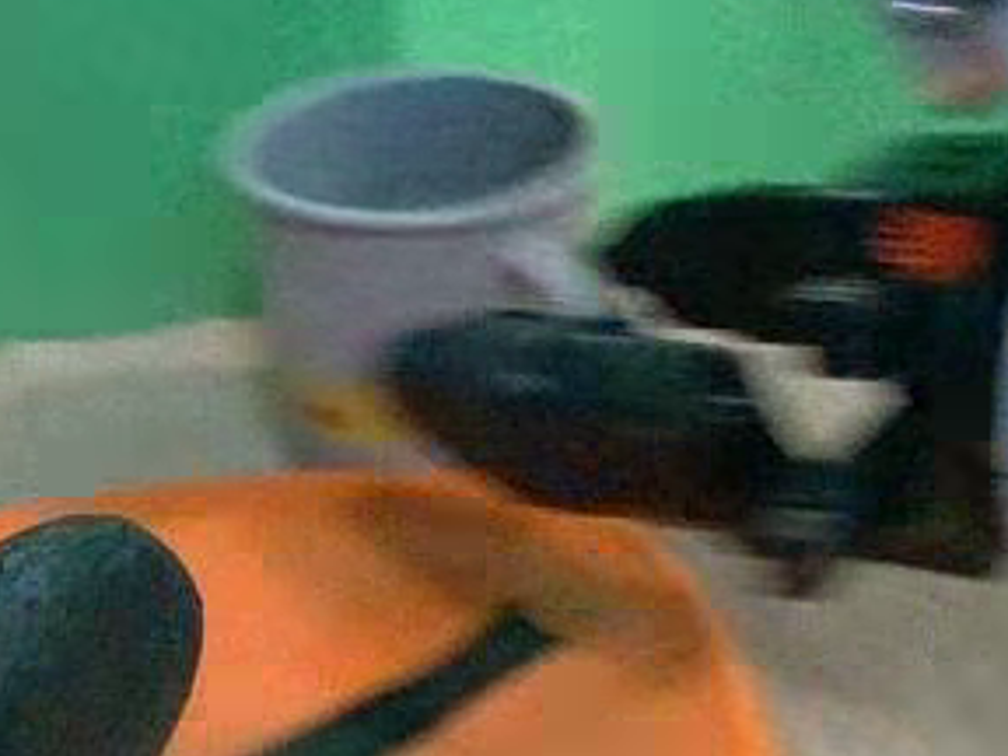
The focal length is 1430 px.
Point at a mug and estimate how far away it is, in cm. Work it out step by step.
Pixel: (372, 250)
Endpoints: (266, 297), (586, 222)
Size in pixels = √((586 − 266)² + (297 − 222)²) = 329 px
True size ≈ 7.4 cm
Depth = focal length × true size ÷ size in pixels = 1430 × 7.4 ÷ 329 = 32.2 cm
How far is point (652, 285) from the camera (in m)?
0.258
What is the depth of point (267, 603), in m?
0.306
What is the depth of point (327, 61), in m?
0.380
